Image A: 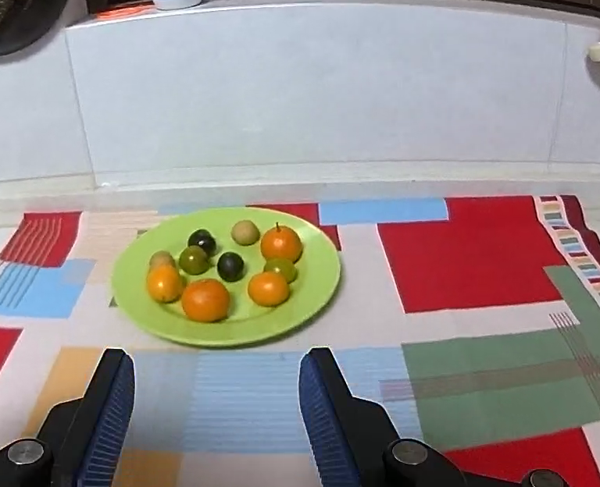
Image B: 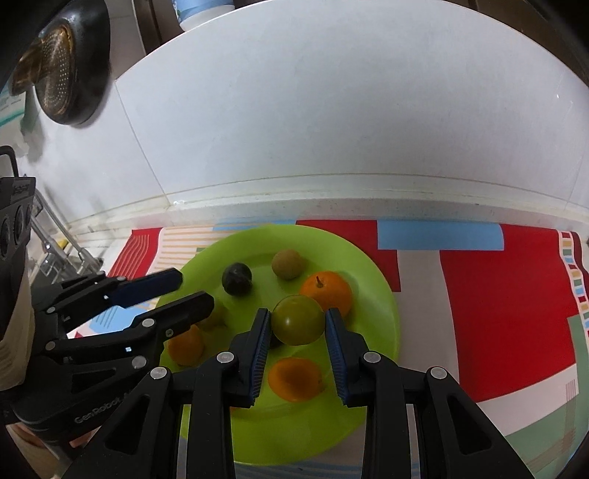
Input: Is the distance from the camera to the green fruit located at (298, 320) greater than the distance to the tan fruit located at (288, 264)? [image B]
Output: no
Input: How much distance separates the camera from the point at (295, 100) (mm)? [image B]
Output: 165mm.
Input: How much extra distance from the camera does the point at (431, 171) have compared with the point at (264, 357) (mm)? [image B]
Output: 97mm farther.
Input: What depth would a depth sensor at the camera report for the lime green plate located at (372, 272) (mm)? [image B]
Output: Estimated at 178mm.
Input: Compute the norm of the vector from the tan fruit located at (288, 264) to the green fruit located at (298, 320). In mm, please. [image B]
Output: Straight line: 96mm.
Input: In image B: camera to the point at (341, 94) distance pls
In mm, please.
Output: It's about 154mm away.
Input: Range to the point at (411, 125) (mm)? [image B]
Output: The depth is 160mm.
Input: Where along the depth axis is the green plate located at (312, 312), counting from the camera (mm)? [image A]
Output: 401mm from the camera.
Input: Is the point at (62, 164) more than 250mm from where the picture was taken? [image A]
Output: yes
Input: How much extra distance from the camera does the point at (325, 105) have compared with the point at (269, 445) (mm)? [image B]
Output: by 58mm
